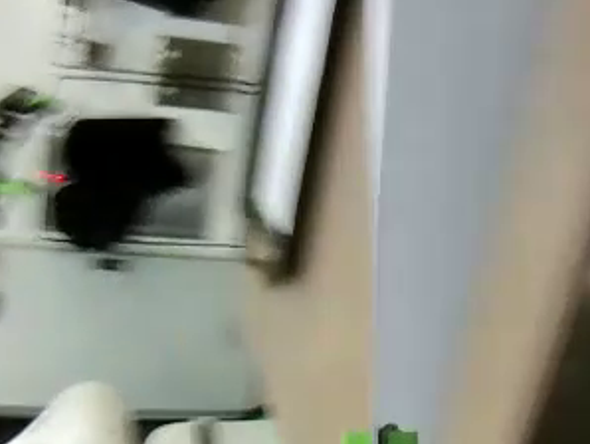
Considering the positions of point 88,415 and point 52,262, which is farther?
point 52,262

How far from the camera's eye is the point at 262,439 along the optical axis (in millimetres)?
989

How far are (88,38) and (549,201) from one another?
14.323 ft

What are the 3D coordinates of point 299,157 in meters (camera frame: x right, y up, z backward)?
(0.005, 0.069, -0.761)

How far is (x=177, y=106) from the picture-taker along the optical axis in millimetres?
4566

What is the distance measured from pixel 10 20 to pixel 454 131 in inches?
182.12

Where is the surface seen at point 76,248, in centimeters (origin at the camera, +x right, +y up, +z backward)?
(-152.4, -17.4, -481.8)

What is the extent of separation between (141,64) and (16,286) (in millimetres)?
1787

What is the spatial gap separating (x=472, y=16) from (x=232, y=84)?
4.528 m

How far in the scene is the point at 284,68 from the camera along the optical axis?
0.875 m

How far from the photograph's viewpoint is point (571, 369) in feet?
0.861

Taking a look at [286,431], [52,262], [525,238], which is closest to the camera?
[525,238]

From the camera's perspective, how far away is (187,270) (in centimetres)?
504.0

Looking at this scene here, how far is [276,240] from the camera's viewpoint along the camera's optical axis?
2.669ft

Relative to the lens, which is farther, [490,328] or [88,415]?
[88,415]

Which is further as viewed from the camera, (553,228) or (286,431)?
(286,431)

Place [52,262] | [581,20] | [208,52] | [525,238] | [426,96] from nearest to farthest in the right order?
[426,96] < [581,20] < [525,238] < [208,52] < [52,262]

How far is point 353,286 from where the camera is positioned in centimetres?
58.1

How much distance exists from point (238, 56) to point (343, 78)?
13.124ft

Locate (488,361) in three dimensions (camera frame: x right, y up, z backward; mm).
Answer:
(102, -75, -367)

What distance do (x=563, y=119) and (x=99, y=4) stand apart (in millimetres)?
4338

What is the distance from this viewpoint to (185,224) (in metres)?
4.949

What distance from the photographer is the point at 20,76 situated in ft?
14.146
